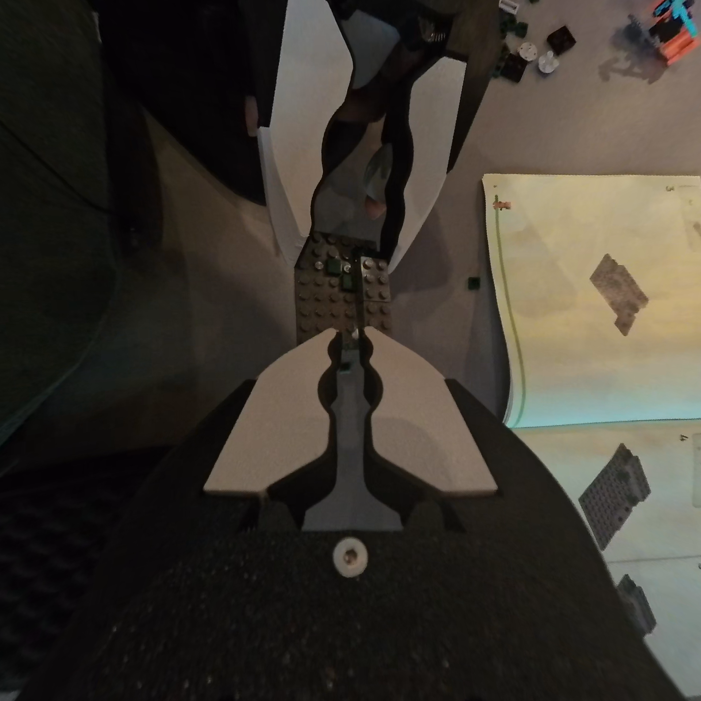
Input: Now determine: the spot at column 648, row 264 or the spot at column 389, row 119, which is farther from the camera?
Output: The spot at column 648, row 264
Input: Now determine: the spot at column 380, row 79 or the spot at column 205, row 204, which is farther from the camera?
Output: The spot at column 205, row 204
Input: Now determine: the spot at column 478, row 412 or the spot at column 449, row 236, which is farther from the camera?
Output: The spot at column 449, row 236
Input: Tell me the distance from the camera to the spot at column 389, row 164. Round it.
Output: 16 cm
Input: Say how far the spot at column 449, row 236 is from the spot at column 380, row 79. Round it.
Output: 11 cm
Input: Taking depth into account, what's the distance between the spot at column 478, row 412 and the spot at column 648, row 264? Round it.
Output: 24 cm
